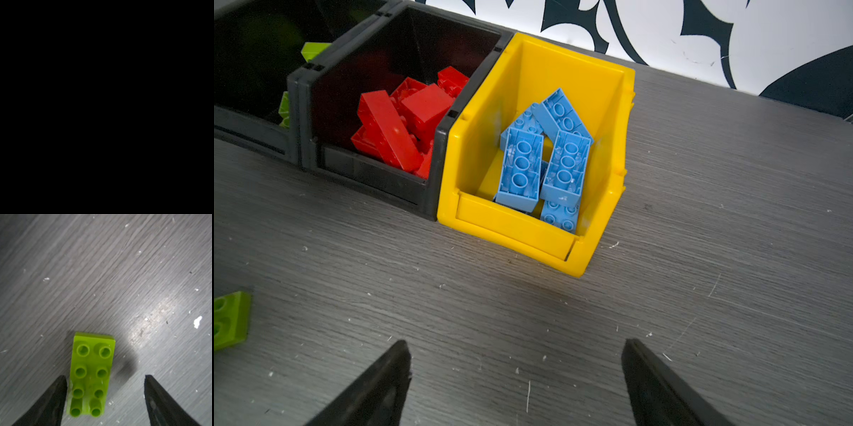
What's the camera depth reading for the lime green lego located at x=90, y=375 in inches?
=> ~3.6 in
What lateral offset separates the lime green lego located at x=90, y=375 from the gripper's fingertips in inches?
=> 0.4 in left
